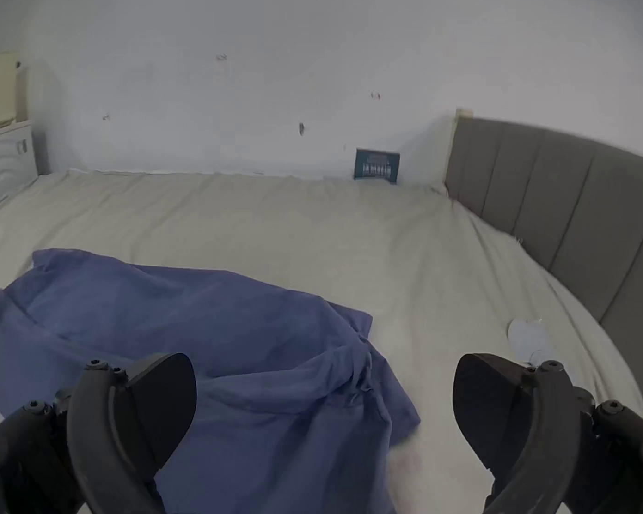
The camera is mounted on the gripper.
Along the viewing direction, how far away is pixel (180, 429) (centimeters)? I'd say 7.3 cm.
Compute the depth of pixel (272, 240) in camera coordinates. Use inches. It's about 19.3 in away.
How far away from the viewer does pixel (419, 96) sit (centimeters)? Depth: 84.8 cm.
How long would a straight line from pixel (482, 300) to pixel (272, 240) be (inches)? Roughly 15.0 in.
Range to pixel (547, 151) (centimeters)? Roughly 37.9 cm from the viewpoint.
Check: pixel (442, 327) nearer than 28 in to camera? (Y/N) Y
